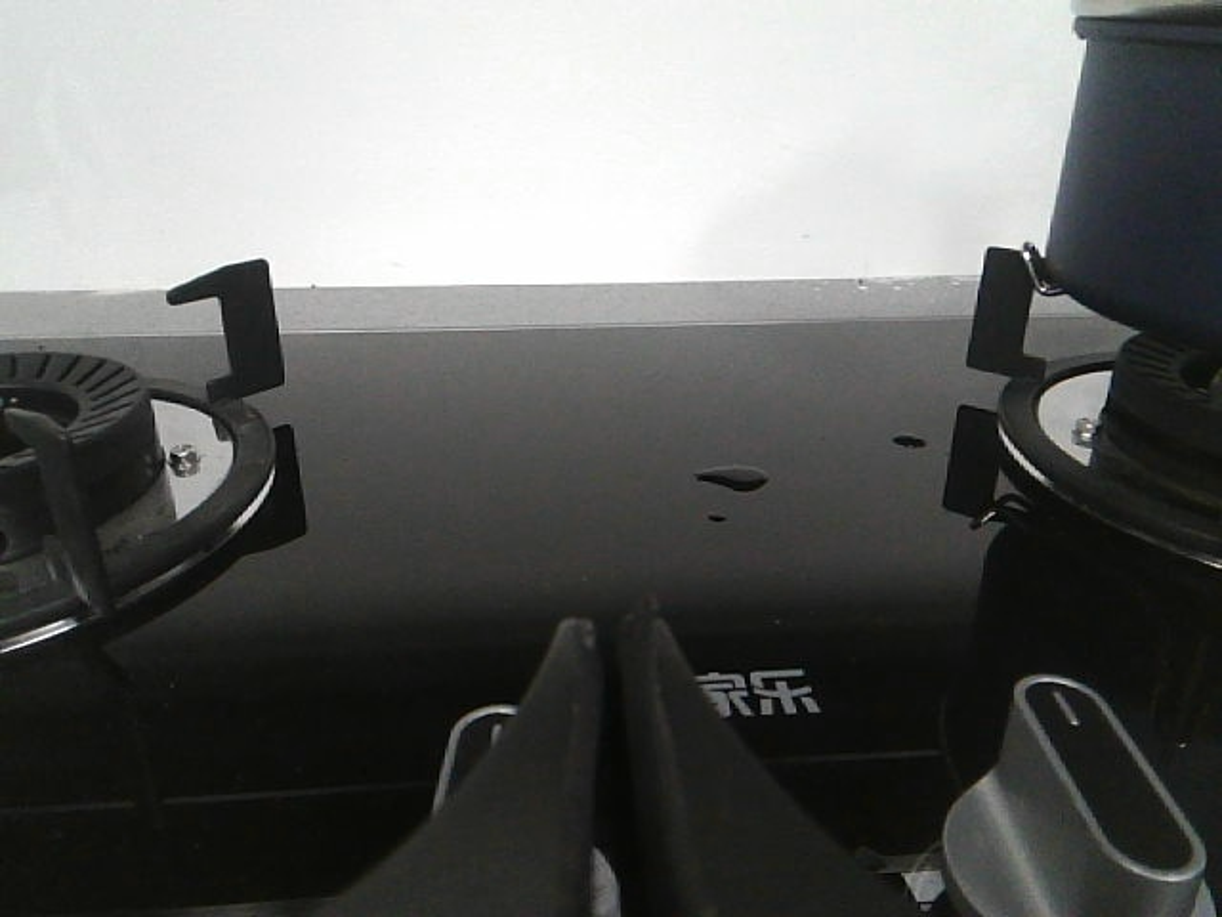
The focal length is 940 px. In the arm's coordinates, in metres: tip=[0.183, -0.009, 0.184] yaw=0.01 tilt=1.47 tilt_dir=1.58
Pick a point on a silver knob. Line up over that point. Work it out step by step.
Silver knob: at (1068, 803)
Where the gripper would land: below the picture
Offset right in the picture ~ 0.075 m
Offset up in the picture ~ 0.019 m
Picture right, in the arm's axes = (cos(yaw), sin(yaw)) = (cos(0.01), sin(0.01)) = (1.000, 0.010)
Picture up, in the arm's axes = (-sin(yaw), cos(yaw)) = (-0.010, 1.000)
Move = offset right * picture right + offset up * picture up = 0.075 * (1.000, 0.010) + 0.019 * (-0.010, 1.000) = (0.075, 0.020) m
New position = tip + move = (0.183, -0.009) + (0.075, 0.020) = (0.258, 0.011) m
Distance to move = sqrt(0.075**2 + 0.020**2) = 0.078 m
Lined up before moving (within 0.02 m)? 0.078 >= 0.02, so no
